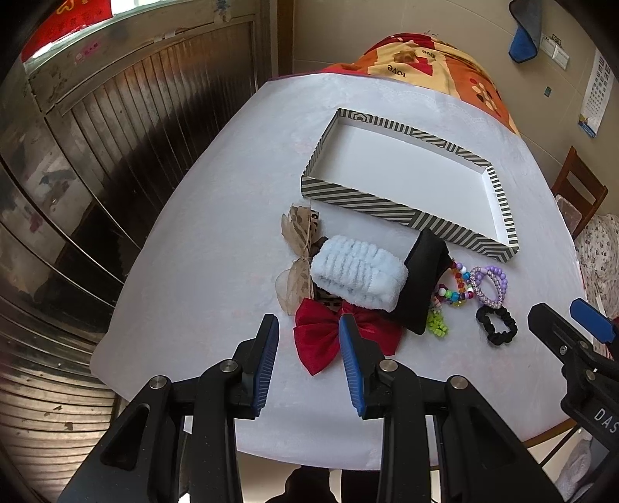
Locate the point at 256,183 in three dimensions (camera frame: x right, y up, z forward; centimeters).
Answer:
(-7.4, 10.7, 31.8)

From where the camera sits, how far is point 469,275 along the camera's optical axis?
0.252 m

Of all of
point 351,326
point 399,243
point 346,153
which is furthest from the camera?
point 346,153

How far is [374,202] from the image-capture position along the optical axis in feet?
0.901

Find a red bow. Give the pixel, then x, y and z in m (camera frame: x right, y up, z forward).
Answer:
[320, 336], at (0.010, -0.069, 0.206)

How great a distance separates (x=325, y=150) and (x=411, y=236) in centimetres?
19.0

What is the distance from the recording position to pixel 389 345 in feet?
0.690

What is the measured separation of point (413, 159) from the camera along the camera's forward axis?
0.369m

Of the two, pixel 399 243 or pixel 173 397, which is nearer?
pixel 173 397

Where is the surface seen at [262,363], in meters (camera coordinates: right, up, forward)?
(-0.018, -0.039, 0.082)

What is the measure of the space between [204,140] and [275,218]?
1.241ft

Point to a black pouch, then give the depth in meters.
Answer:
(423,279), 0.212 meters

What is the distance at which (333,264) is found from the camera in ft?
0.653

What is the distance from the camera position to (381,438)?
0.174 metres

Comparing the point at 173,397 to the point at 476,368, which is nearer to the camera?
the point at 173,397

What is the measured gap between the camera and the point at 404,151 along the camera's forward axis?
1.243 ft

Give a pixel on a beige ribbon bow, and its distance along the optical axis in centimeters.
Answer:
[295,247], 24.0 centimeters

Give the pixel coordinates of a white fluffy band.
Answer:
(357, 272)

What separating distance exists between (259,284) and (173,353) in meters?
0.122

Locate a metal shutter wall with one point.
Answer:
[96,154]

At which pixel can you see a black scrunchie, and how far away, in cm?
(496, 327), 22.9 cm

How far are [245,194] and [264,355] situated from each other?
26.2cm

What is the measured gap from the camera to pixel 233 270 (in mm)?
253
